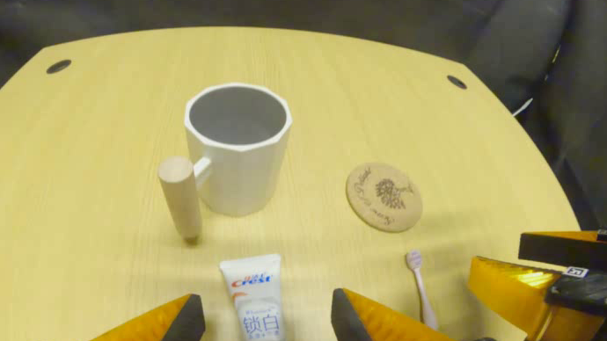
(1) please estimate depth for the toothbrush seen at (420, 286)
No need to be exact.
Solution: 0.25m
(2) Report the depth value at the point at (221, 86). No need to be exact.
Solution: 0.22m
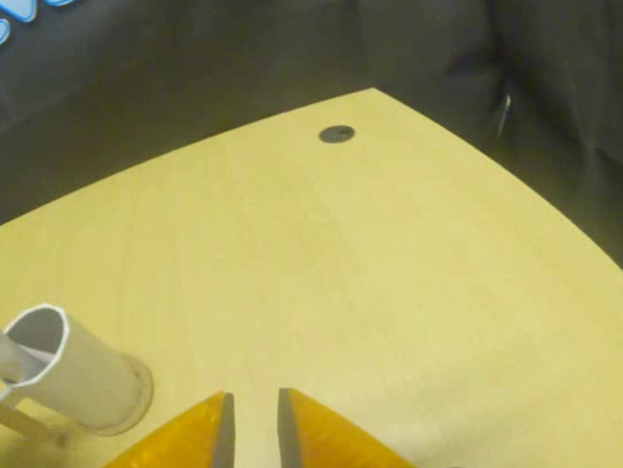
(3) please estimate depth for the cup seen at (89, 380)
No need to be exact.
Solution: 0.19m
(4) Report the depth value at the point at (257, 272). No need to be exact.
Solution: 0.34m
